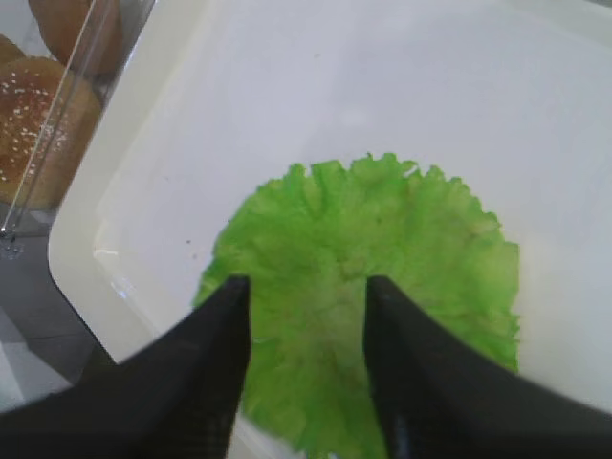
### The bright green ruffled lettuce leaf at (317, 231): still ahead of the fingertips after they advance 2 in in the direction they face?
Yes

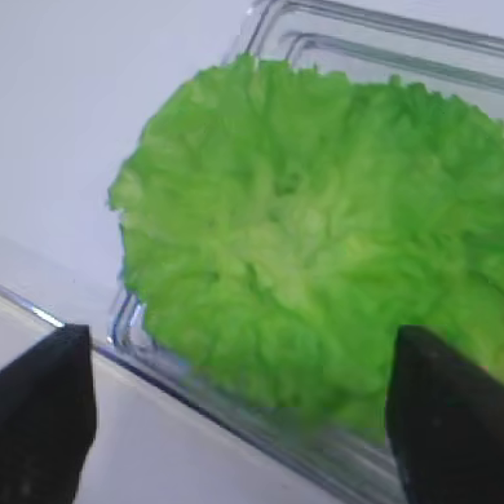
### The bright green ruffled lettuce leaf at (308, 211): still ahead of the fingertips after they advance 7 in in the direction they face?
No

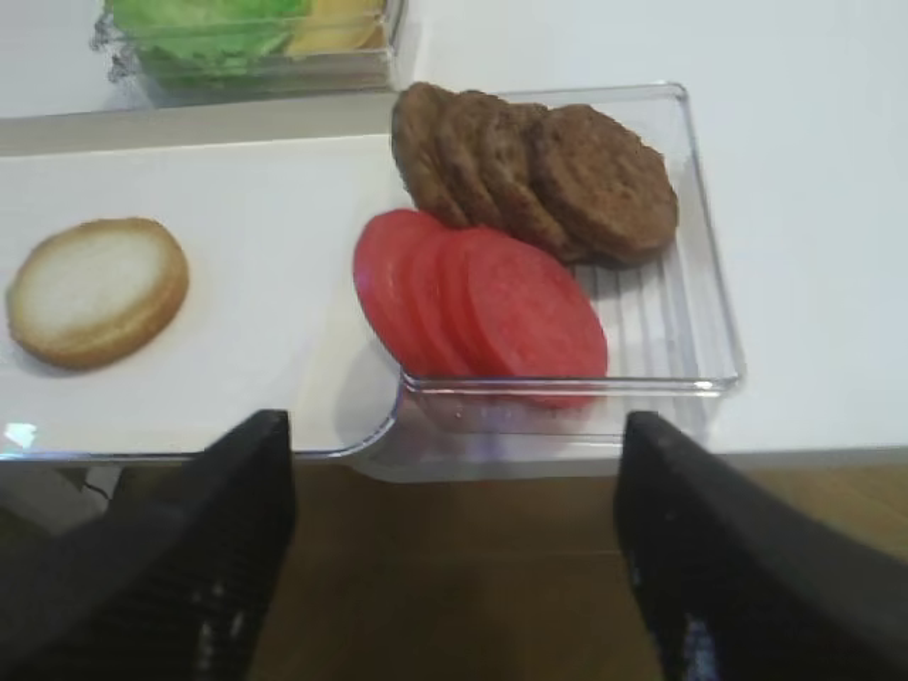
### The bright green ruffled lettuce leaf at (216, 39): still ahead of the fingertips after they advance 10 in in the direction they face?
Yes

